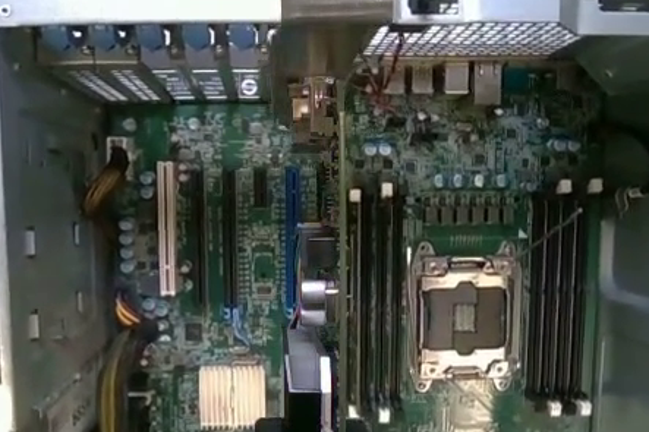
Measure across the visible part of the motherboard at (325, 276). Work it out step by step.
Real span ≈ 31.9 cm
Endpoints: (114, 271), (593, 283)
Span in the image = sqrt((593 - 114)^2 + (283 - 271)^2) = 479 px
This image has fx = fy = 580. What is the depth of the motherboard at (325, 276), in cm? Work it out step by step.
Depth = focal length * real span / span in the image = 580 * 31.9 / 479 = 38.6 cm
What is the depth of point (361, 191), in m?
0.374
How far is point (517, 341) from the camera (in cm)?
38.9
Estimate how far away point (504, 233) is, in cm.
38.2
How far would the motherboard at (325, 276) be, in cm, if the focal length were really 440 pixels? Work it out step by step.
Depth = focal length * real span / span in the image = 440 * 31.9 / 479 = 29.3 cm
